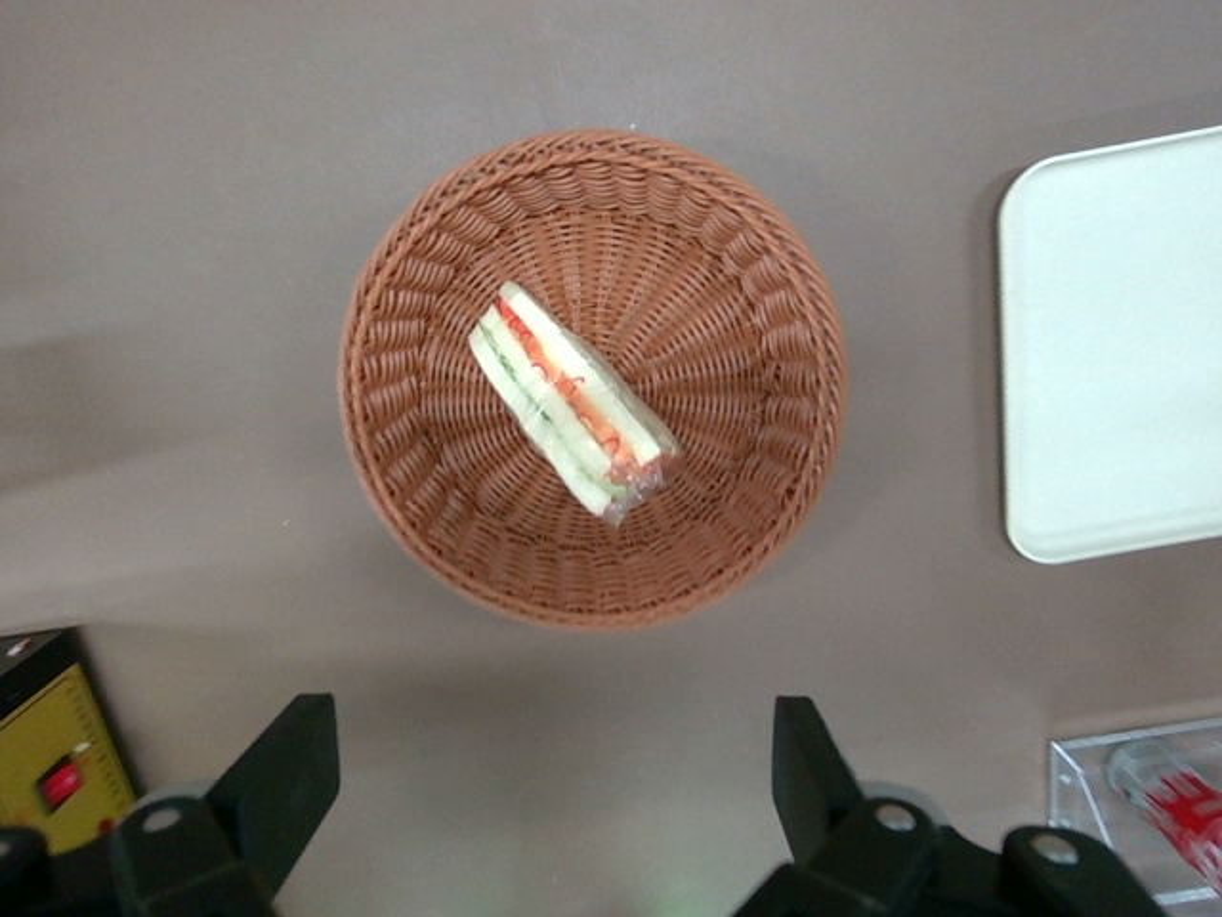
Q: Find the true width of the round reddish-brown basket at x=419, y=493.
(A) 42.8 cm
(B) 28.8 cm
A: B
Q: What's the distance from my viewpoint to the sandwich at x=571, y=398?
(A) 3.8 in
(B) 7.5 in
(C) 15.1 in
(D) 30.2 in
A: C
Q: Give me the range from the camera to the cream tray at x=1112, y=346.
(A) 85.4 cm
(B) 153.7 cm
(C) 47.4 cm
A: C
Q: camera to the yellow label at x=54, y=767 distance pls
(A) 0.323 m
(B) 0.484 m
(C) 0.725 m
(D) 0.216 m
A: B
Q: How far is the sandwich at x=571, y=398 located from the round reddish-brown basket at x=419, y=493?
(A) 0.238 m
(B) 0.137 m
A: B
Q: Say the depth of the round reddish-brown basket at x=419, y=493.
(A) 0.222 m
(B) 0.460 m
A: B
